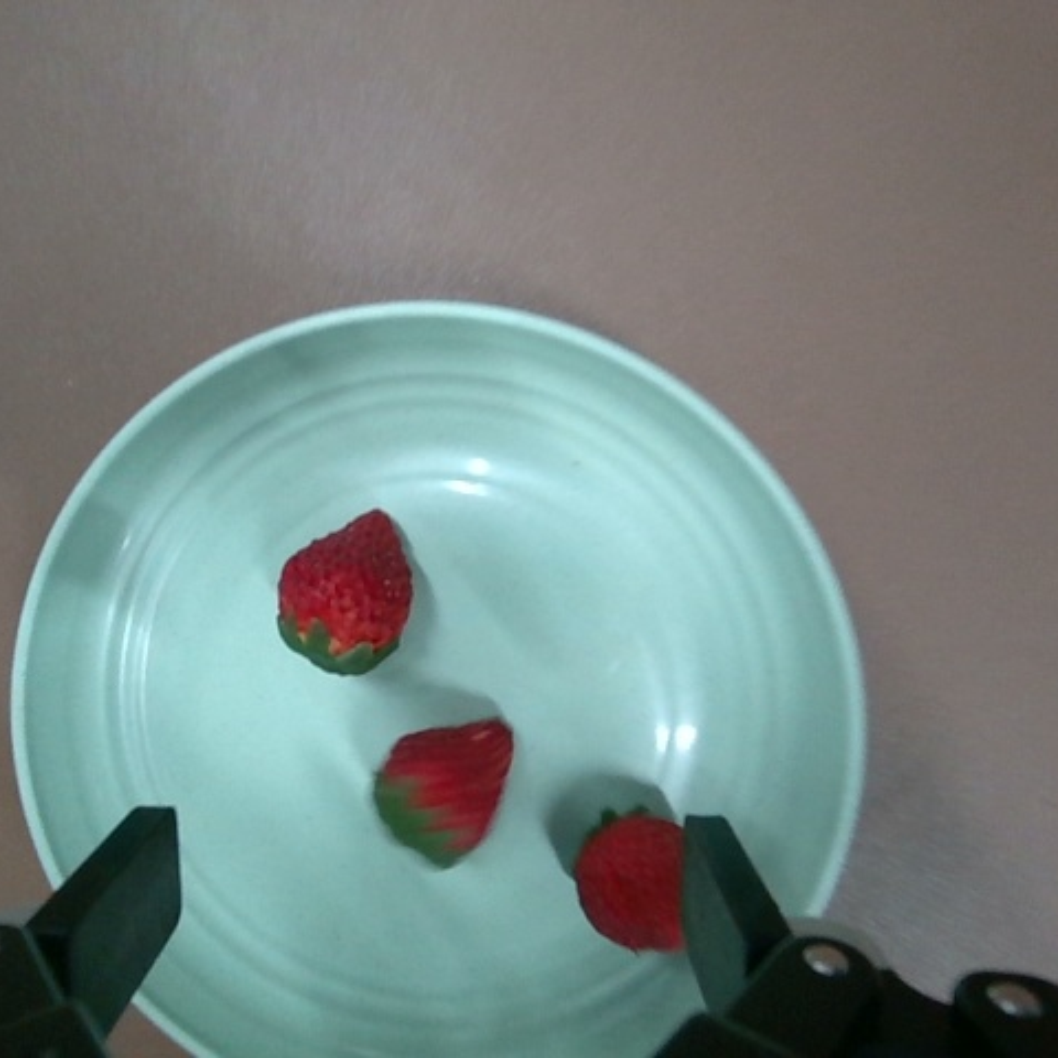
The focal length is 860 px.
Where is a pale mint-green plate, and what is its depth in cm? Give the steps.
Location: (627, 594)
Edges: (14, 679), (858, 679)
Apparent span = 858 − 14 = 844 px
Physical span ≈ 19.8 cm
Distance from the camera = focal length × physical span ÷ apparent span = 860 × 19.8 ÷ 844 = 20.2 cm
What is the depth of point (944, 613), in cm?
21.4
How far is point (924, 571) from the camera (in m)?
0.21
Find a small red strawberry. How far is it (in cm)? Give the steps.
Location: (627, 871)
Edges: (628, 814), (628, 946)
Apparent span = 946 − 814 = 132 px
Physical span ≈ 3.0 cm
Distance from the camera = focal length × physical span ÷ apparent span = 860 × 3.0 ÷ 132 = 19.5 cm
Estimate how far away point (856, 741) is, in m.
0.19
